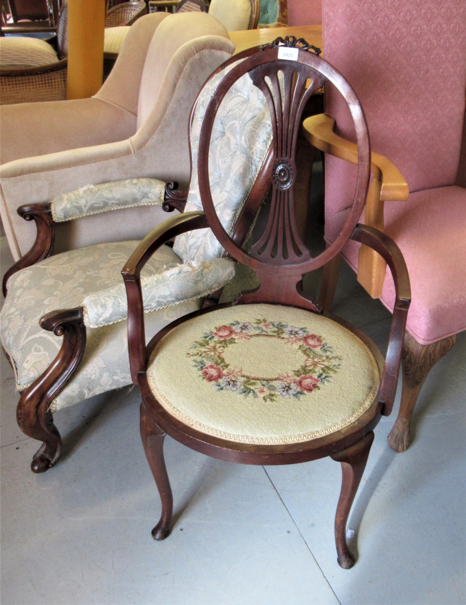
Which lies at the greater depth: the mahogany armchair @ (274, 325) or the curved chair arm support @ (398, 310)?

The mahogany armchair, it's more distant.

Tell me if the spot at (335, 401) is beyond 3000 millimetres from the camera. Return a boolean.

False

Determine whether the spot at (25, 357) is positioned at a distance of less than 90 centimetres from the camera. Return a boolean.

False

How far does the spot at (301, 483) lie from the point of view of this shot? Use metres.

Around 1.565 metres.

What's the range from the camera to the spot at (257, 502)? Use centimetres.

Close to 151.9 centimetres.

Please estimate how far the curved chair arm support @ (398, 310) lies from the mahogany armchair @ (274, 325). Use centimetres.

About 30.4 centimetres.

